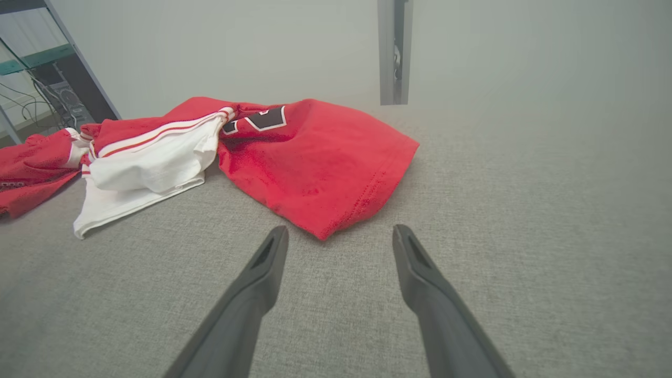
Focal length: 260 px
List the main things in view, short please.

Red and white fabric, gripper fingers, grey surface, metal post, cables

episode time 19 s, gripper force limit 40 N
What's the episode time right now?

19 s

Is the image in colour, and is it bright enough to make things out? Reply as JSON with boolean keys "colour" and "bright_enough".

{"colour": true, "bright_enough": true}

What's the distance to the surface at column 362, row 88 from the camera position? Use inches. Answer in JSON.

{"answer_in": 26.1}

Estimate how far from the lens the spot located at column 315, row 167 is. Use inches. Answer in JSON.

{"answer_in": 7.7}

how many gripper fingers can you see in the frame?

Two

